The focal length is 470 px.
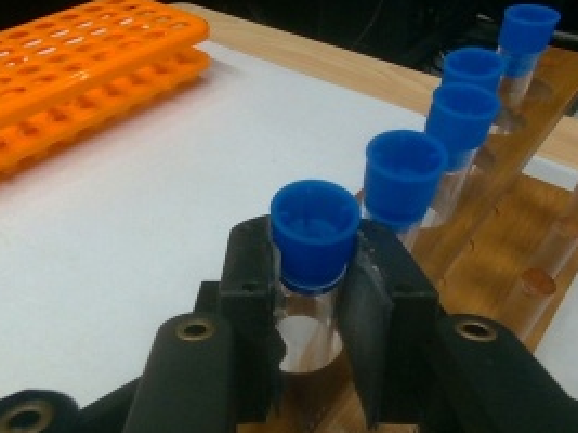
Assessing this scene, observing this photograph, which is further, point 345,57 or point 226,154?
point 345,57

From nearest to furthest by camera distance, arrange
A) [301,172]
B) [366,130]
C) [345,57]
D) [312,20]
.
[301,172], [366,130], [345,57], [312,20]

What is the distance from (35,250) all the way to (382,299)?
238 mm

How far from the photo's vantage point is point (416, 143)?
0.085 meters

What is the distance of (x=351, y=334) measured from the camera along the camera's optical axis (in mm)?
86

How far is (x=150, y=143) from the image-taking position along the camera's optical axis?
0.329 m

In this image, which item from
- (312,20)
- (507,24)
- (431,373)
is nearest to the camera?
(431,373)

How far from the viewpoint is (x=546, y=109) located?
0.613 ft

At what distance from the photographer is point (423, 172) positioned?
0.086m

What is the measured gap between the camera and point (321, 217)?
85 millimetres

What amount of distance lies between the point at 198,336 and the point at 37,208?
0.835 feet

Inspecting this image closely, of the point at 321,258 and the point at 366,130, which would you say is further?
the point at 366,130

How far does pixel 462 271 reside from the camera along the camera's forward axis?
0.219 metres

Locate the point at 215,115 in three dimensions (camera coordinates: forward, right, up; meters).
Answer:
(0.354, -0.056, 0.076)

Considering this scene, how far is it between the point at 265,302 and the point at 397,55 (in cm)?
160.8

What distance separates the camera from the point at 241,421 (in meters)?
0.079

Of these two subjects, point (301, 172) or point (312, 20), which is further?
point (312, 20)

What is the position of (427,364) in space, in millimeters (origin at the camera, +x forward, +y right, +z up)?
(73, 21, -23)

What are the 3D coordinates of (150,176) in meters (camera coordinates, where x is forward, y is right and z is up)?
(0.301, -0.090, 0.026)

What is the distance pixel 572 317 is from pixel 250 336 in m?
0.199

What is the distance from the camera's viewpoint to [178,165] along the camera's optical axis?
0.308m

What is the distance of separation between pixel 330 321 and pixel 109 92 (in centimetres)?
30.5

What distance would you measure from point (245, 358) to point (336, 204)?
3.1 centimetres
